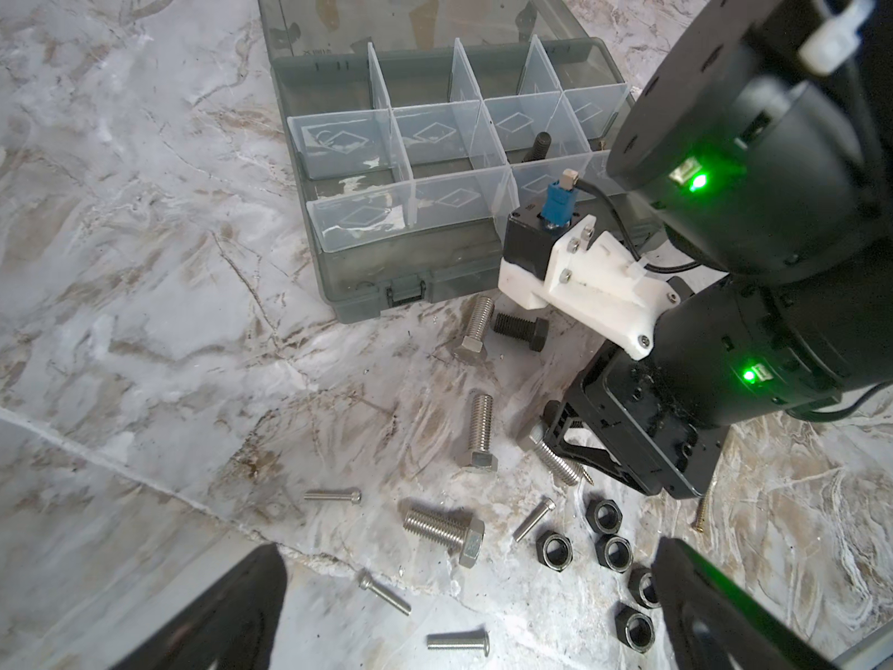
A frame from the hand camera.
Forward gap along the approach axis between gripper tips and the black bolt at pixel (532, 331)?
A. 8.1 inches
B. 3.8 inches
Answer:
A.
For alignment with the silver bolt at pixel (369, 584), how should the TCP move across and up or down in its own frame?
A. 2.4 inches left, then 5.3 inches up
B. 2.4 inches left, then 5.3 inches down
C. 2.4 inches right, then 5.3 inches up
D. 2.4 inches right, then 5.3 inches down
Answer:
B.
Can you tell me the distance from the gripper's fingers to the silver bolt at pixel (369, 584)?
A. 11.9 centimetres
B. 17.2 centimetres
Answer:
B.
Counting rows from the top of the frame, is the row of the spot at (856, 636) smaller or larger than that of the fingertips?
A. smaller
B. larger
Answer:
B.
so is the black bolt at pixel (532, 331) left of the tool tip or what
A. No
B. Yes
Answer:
A.
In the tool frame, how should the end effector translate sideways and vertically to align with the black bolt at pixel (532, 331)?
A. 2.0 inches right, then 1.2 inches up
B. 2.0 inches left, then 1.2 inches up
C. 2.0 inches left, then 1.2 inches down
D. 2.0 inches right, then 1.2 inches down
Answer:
D.
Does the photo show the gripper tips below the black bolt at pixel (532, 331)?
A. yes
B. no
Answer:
A.
